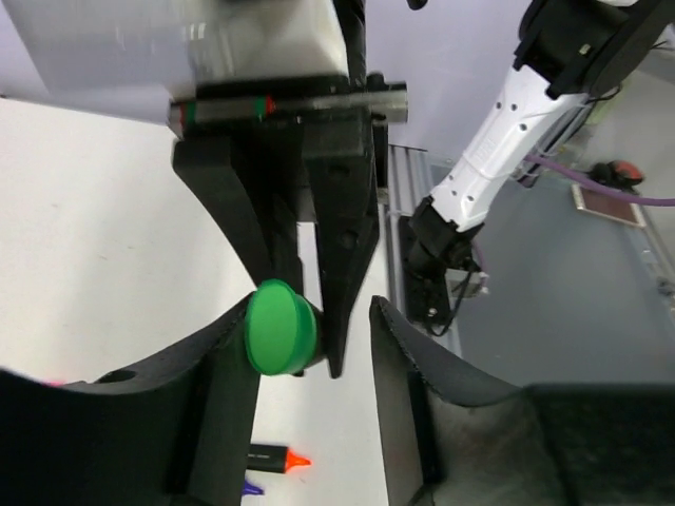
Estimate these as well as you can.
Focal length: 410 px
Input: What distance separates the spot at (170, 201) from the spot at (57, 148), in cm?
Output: 20.8
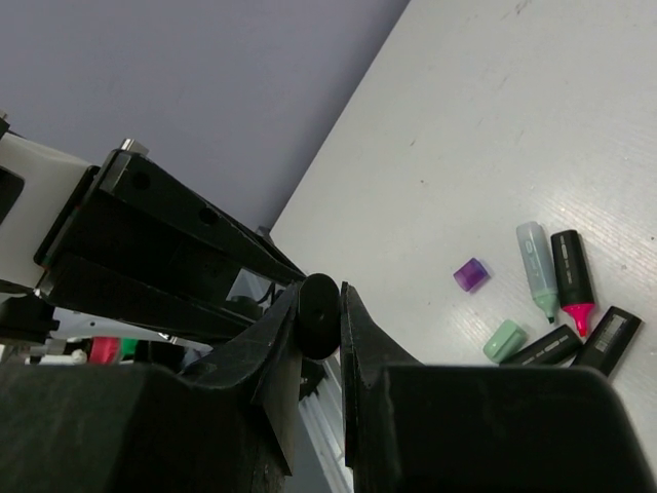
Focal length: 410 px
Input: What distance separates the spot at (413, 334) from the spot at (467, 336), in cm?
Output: 7.5
